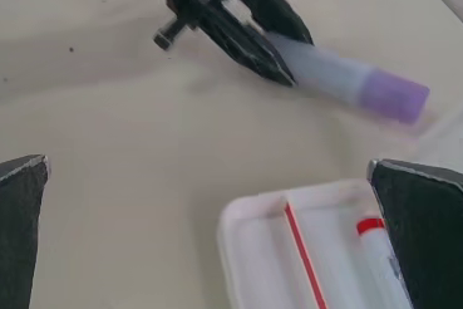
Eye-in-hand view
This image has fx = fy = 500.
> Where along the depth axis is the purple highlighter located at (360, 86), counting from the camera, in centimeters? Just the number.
30.2
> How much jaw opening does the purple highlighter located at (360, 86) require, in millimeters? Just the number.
26
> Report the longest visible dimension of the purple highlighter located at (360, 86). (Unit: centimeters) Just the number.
8.8
